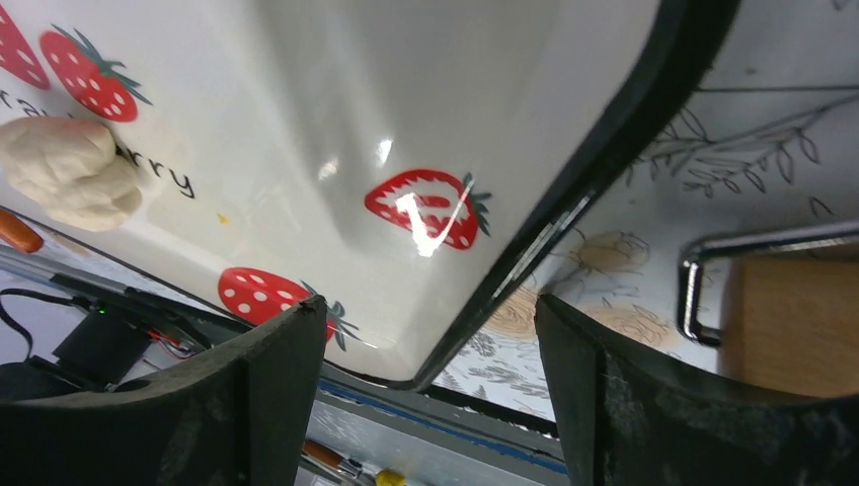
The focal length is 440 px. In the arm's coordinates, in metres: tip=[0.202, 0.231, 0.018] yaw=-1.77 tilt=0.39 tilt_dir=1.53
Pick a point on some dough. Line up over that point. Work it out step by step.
Dough: at (64, 167)
Spot straight below the gripper: (443, 275)
Error right in the picture ≈ -0.137 m
Error up in the picture ≈ 0.023 m
Picture right, in the arm's axes = (cos(yaw), sin(yaw)) = (cos(-1.77), sin(-1.77)) = (-0.198, -0.980)
Picture up, in the arm's axes = (-sin(yaw), cos(yaw)) = (0.980, -0.198)
Move = error right × picture right + error up × picture up = -0.137 × (-0.198, -0.980) + 0.023 × (0.980, -0.198) = (0.050, 0.130) m
Target = tip + move = (0.202, 0.231) + (0.050, 0.130) = (0.252, 0.361) m
Length of the move = √(0.050² + 0.130²) = 0.139 m
Lined up already (within 0.02 m)? 0.139 ≥ 0.02, so no
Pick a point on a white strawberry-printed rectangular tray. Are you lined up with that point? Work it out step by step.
White strawberry-printed rectangular tray: at (349, 136)
Spot straight below the gripper: (443, 275)
Error right in the picture ≈ -0.027 m
Error up in the picture ≈ 0.054 m
Picture right, in the arm's axes = (cos(yaw), sin(yaw)) = (cos(-1.77), sin(-1.77)) = (-0.198, -0.980)
Picture up, in the arm's axes = (-sin(yaw), cos(yaw)) = (0.980, -0.198)
Move = error right × picture right + error up × picture up = -0.027 × (-0.198, -0.980) + 0.054 × (0.980, -0.198) = (0.058, 0.016) m
Target = tip + move = (0.202, 0.231) + (0.058, 0.016) = (0.260, 0.247) m
Length of the move = √(0.058² + 0.016²) = 0.060 m
Lined up (within 0.02 m)? 0.060 ≥ 0.02, so no
